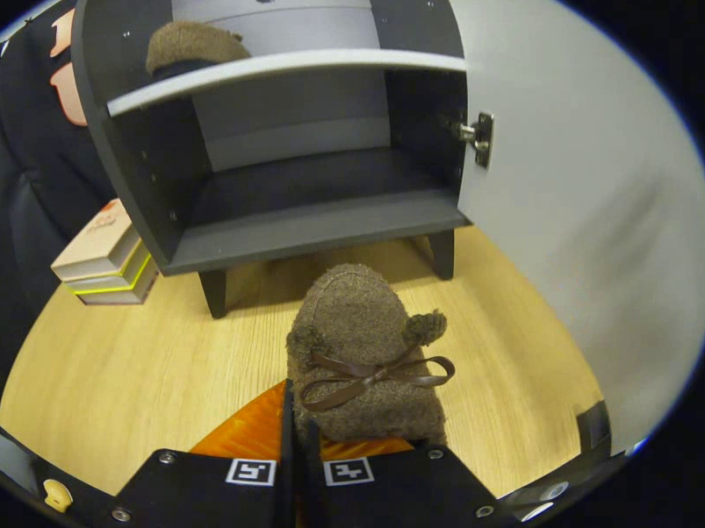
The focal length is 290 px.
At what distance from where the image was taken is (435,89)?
0.878ft

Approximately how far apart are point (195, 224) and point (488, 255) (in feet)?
1.39

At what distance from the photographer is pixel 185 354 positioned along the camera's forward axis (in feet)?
0.94

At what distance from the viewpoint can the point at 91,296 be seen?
331 mm

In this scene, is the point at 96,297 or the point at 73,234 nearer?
the point at 96,297

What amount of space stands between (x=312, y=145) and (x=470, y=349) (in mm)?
440

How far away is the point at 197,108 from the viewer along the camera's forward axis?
1.181 feet

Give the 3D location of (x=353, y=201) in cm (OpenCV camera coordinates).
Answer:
(0.3, -8.6, 33.7)

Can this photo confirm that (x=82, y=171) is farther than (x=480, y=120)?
Yes

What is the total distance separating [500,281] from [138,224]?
0.45 meters

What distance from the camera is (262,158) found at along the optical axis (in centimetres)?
46.3

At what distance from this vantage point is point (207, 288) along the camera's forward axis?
1.010 feet

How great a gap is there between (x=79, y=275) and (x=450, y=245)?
1.798 feet

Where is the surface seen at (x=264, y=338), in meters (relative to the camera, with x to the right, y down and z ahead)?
(-0.099, 0.099, 0.311)

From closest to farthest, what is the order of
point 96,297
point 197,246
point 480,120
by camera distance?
point 480,120, point 197,246, point 96,297

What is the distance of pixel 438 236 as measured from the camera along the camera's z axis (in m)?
0.34

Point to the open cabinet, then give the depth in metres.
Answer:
[299,230], 0.291 metres

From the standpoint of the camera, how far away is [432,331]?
0.415ft
